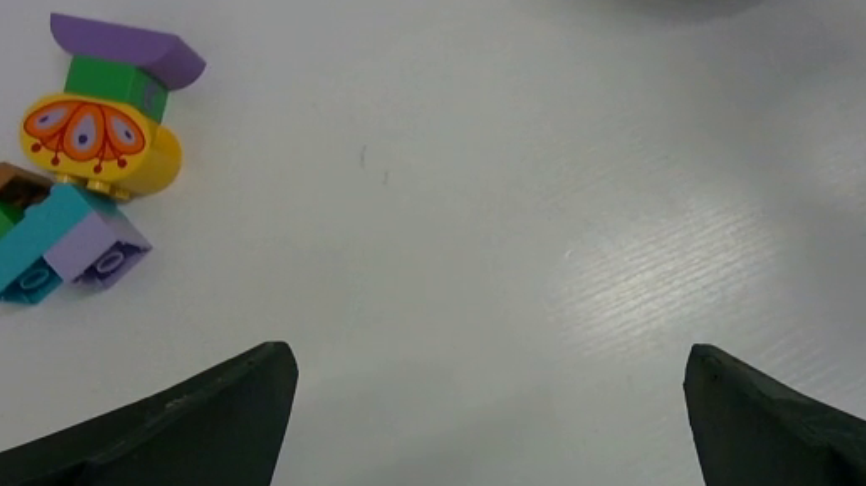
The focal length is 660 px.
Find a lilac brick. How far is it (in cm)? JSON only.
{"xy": [101, 247], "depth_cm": 30.4}
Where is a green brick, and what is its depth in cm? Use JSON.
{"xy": [121, 82], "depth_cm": 31.2}
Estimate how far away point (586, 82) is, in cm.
34.5
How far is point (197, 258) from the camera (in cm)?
33.6
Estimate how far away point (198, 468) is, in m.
0.11
